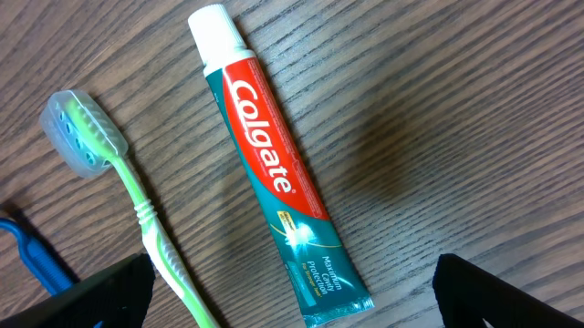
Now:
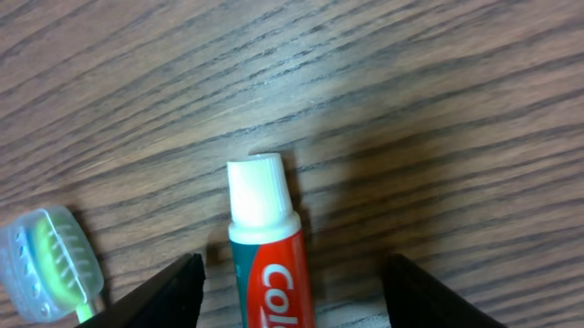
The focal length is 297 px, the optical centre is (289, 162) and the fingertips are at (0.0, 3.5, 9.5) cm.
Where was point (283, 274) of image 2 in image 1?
[247, 88]
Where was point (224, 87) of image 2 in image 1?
out of view
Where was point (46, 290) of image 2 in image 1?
[87, 142]
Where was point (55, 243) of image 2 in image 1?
[84, 114]
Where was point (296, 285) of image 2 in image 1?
[259, 95]
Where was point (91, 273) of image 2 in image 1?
[117, 138]
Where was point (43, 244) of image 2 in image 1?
[75, 114]
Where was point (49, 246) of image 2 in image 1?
[80, 115]
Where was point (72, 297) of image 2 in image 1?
[107, 151]
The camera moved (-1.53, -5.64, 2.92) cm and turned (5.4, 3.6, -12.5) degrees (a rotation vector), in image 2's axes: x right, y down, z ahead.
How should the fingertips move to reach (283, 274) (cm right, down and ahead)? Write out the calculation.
In image 1: (247, 88)
Lens distortion: small
With the camera's turn undone = (247, 88) rotated by (-5.4, -3.6, 12.5) degrees = (243, 107)
Shift in y = 107 − 274 = -167 px
Pixels from centre = 107 − 162 = -55 px
Depth = (focal length × move down − pixels from centre × move ahead) / shift = (297 × (-5.64) − (-55) × 2.92) / (-167) = (-1675.08 − (-160.6)) / (-167) = -1514.48 / (-167) = 9.1 cm
Right of the camera = (x − centre x) × depth / focal length = (283 − 289) × 9.1 / 297 = -0.2 cm
Down from the camera = (y − centre y) × depth / focal length = (274 − 162) × 9.1 / 297 = 3.4 cm
Offset = (right, down, depth) − fingertips = (-0.2, 3.4, 9.1) − (0.0, 3.5, 9.5) = (-0.2, -0.1, -0.4) cm
Between the fingers? yes
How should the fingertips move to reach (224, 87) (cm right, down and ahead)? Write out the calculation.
In image 1: out of view, so can't triangulate
Depth ≈ 9.7 cm
Right of the camera = (x − centre x) × depth / focal length = (224 − 289) × 9.7 / 297 = -2.1 cm
Down from the camera = (y − centre y) × depth / focal length = (87 − 162) × 9.7 / 297 = -2.4 cm
Offset = (right, down, depth) − fingertips = (-2.1, -2.4, 9.7) − (0.0, 3.5, 9.5) = (-2.1, -5.9, 0.2) cm
Between the fingers? no
